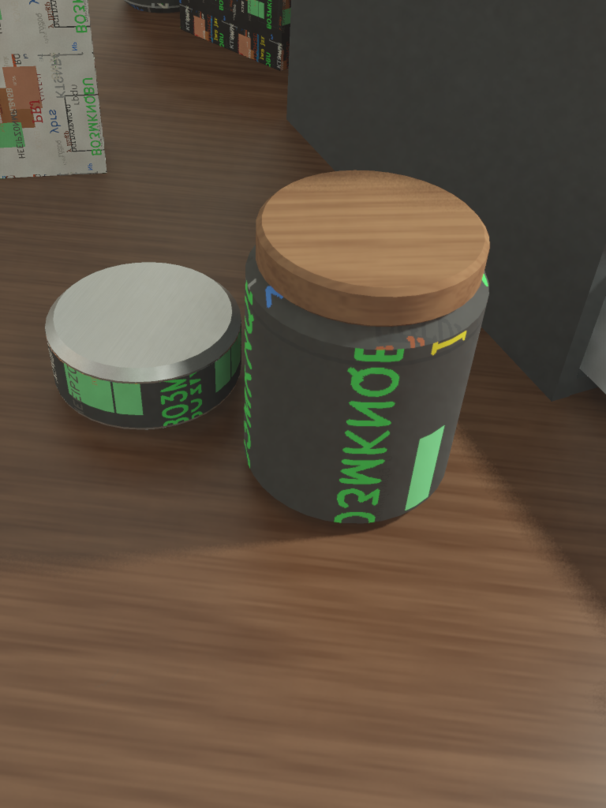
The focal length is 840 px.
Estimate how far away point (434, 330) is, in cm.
26.9
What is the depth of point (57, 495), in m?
0.334
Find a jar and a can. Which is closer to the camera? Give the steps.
Jar: at (359, 341), depth ≈ 26.5 cm
Can: at (144, 345), depth ≈ 35.0 cm
Compare the depths: 26.5 < 35.0
Closer: jar
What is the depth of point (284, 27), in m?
0.642
